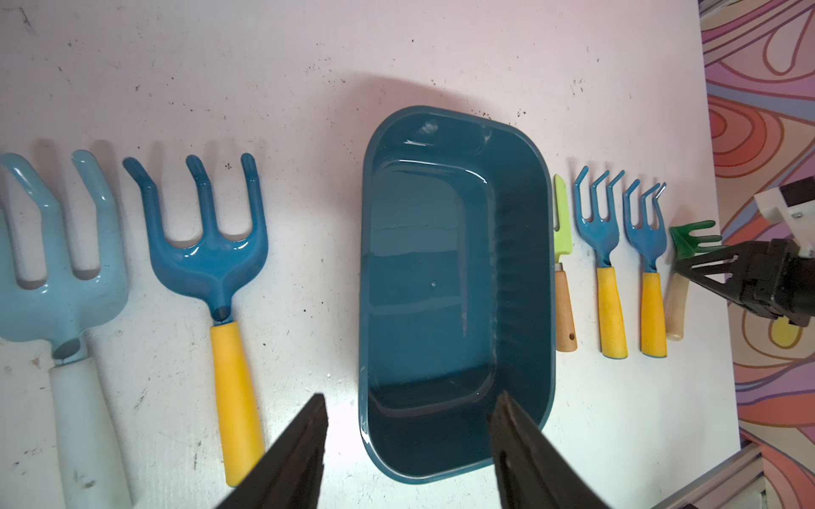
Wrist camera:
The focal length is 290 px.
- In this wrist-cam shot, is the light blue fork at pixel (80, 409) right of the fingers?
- No
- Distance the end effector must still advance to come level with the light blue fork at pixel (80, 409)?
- 4.7 centimetres or so.
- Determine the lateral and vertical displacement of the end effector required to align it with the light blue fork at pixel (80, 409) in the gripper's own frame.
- It's 19.1 centimetres to the left and 6.4 centimetres down in the gripper's frame.
